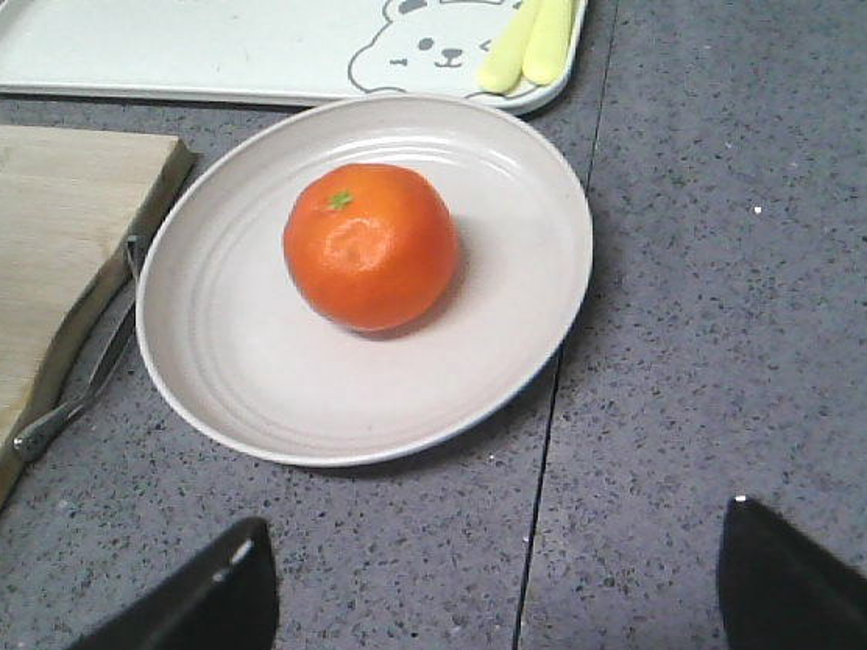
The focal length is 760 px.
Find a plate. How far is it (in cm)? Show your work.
Pixel: (283, 385)
Edge pixels: (141, 280), (587, 280)
Size in the image = 587 − 141 = 446 px
Actual size ≈ 19.1 cm
Depth = focal length × actual size ÷ size in the image = 760 × 19.1 ÷ 446 = 32.5 cm
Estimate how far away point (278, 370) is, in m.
0.33
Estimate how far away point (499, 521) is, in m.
0.28
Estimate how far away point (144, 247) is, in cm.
37.2
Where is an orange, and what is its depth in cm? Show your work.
Pixel: (368, 229)
Edge pixels: (295, 284), (447, 208)
Size in the image = √((447 − 295)² + (284 − 208)²) = 170 px
Actual size ≈ 6.8 cm
Depth = focal length × actual size ÷ size in the image = 760 × 6.8 ÷ 170 = 30.4 cm
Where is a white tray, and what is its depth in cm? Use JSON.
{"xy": [306, 53], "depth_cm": 43.9}
